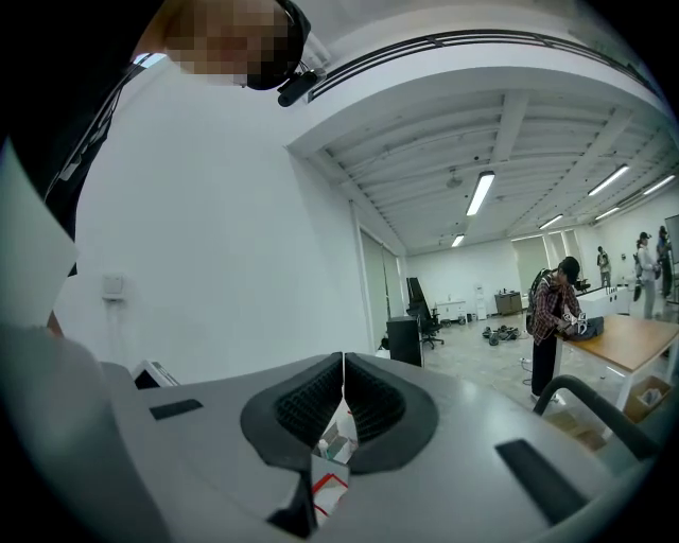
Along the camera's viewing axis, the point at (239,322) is 63.9 cm out.
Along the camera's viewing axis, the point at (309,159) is 129.6 cm out.
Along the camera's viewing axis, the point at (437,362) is 252.4 cm out.
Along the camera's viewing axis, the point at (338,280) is 147.2 cm out.
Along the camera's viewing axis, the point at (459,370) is 202.5 cm out.
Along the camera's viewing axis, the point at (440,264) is 471.3 cm out.
